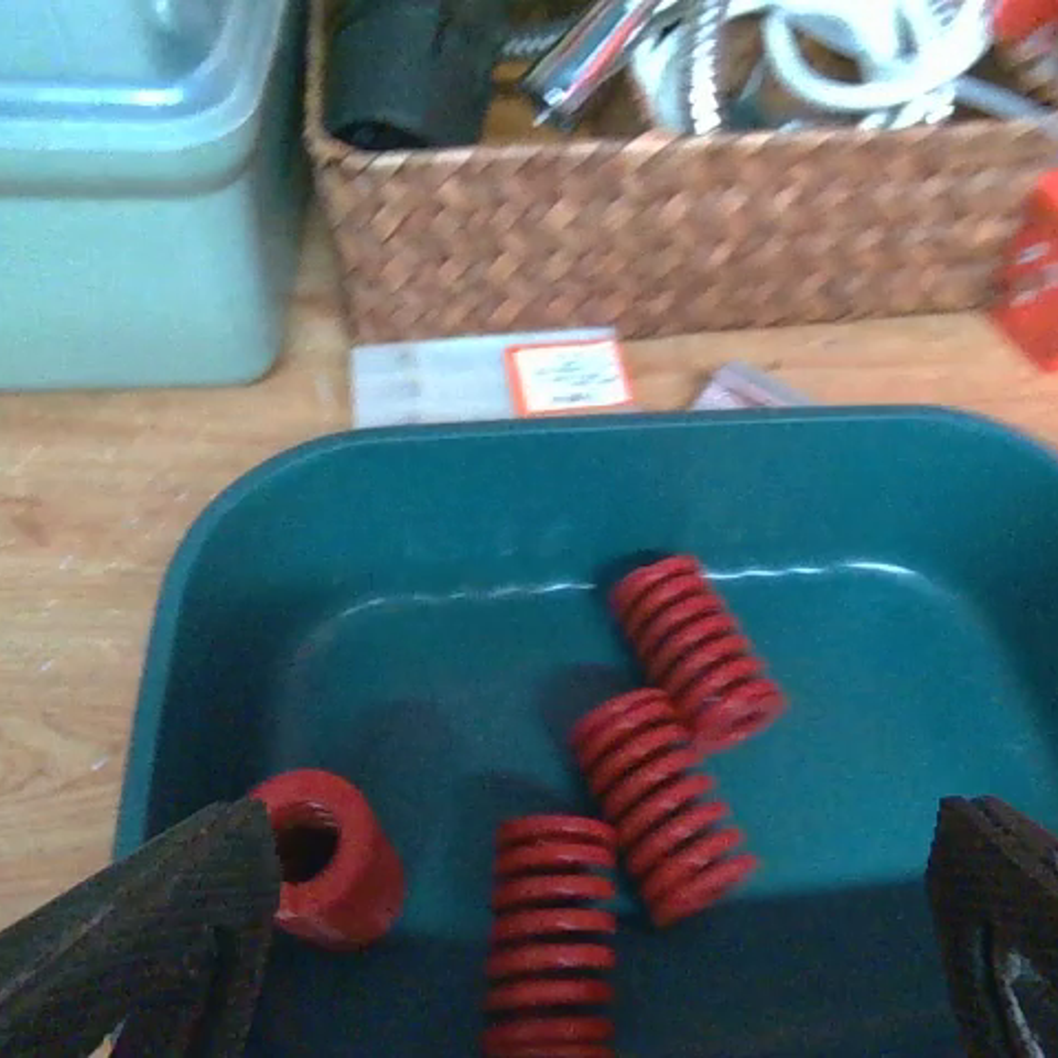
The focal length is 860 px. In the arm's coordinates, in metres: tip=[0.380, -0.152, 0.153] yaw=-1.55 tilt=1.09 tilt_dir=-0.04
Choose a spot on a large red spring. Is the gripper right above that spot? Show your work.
Large red spring: at (631, 743)
Going straight down, the gripper lands at: (553, 1000)
Gap right in the image ≈ 0.018 m
Gap up in the image ≈ 0.058 m
Image right, in the arm's axes = (cos(yaw), sin(yaw)) = (cos(-1.55), sin(-1.55)) = (0.021, -1.000)
Image up, in the arm's axes = (-sin(yaw), cos(yaw)) = (1.000, 0.021)
Move = gap right * image right + gap up * image up = 0.018 * (0.021, -1.000) + 0.058 * (1.000, 0.021) = (0.058, -0.017) m
Target = tip + move = (0.380, -0.152) + (0.058, -0.017) = (0.438, -0.169) m
Distance to move = sqrt(0.058^2 + (-0.017)^2) = 0.060 m
Lined up (within 0.02 m)? 0.060 >= 0.02, so no
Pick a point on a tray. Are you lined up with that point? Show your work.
Tray: at (382, 611)
Going straight down, the gripper lands at: (553, 1000)
Gap right in the image ≈ -0.054 m
Gap up in the image ≈ 0.108 m
Image right, in the arm's axes = (cos(yaw), sin(yaw)) = (cos(-1.55), sin(-1.55)) = (0.021, -1.000)
Image up, in the arm's axes = (-sin(yaw), cos(yaw)) = (1.000, 0.021)
Move = gap right * image right + gap up * image up = -0.054 * (0.021, -1.000) + 0.108 * (1.000, 0.021) = (0.107, 0.056) m
Target = tip + move = (0.380, -0.152) + (0.107, 0.056) = (0.487, -0.096) m
Distance to move = sqrt(0.107^2 + 0.056^2) = 0.121 m
Lined up (within 0.02 m)? 0.121 >= 0.02, so no
